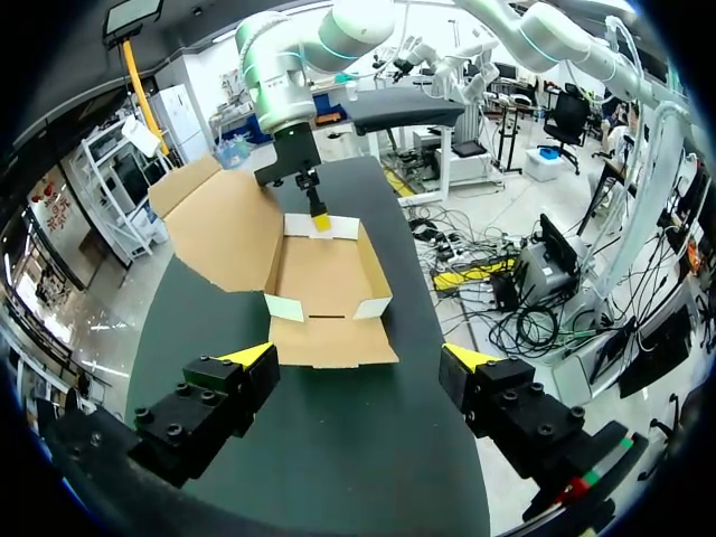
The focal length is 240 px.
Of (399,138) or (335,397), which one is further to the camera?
(399,138)

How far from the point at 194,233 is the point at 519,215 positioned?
6.389ft

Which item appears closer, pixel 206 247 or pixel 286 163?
pixel 206 247

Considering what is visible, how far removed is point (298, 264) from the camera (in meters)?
0.355

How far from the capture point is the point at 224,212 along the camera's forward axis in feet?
0.830

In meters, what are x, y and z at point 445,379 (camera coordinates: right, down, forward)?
(0.043, 0.059, 0.103)

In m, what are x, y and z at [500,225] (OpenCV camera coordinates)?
(1.008, -0.264, 1.465)

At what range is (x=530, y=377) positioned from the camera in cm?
6.6

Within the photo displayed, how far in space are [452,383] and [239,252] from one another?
24.2 centimetres

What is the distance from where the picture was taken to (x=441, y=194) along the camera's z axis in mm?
1695

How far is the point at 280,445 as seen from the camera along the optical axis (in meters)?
0.232

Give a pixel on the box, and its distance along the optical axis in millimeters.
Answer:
(327, 285), 331 millimeters

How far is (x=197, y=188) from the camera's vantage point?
0.232 metres

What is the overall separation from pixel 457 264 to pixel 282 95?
123.0 cm

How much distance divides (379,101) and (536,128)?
12.197 ft

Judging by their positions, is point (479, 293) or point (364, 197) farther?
point (479, 293)

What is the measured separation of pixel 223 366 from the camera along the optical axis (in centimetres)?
7.0

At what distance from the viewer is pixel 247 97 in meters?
3.377
